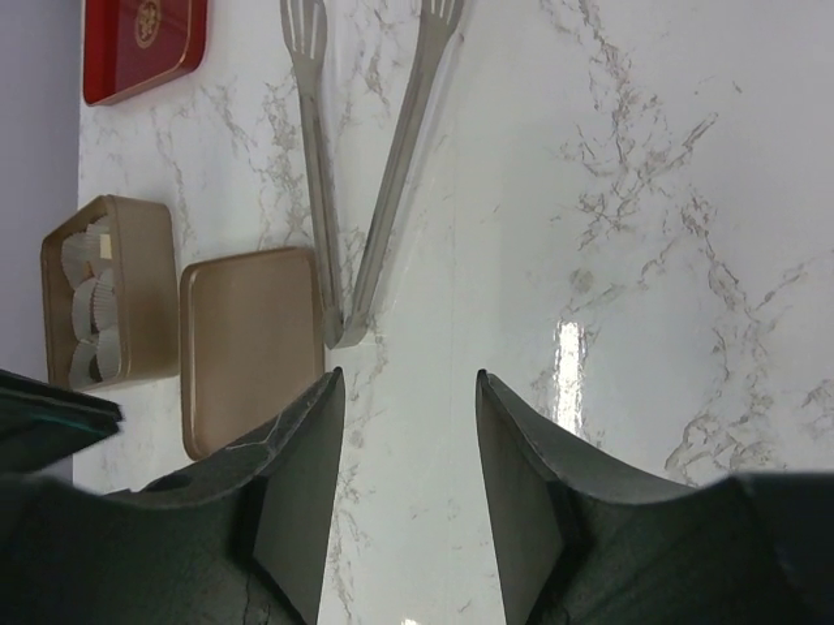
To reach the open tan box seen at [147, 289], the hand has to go left.
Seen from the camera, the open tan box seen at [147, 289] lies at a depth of 0.490 m.
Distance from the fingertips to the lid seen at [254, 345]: 0.319 m.
